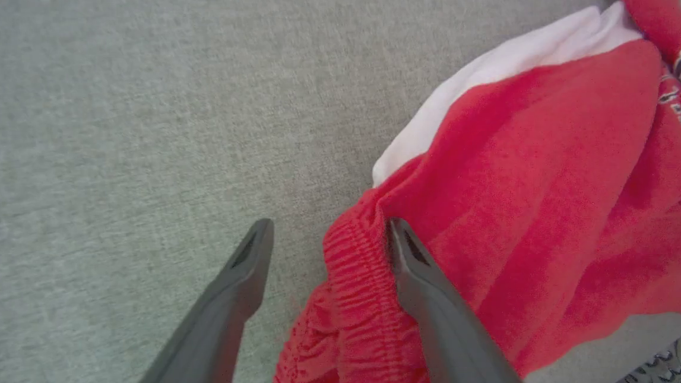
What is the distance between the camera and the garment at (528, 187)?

4.3 inches

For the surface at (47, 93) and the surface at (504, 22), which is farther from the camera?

the surface at (504, 22)

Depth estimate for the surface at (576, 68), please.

5.4 inches

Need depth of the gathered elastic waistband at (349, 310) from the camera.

3.9 inches

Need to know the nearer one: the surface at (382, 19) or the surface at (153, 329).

the surface at (153, 329)

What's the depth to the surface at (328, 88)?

4.8 inches

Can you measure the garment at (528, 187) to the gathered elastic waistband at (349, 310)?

3.2 inches

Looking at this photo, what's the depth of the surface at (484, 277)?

4.3 inches

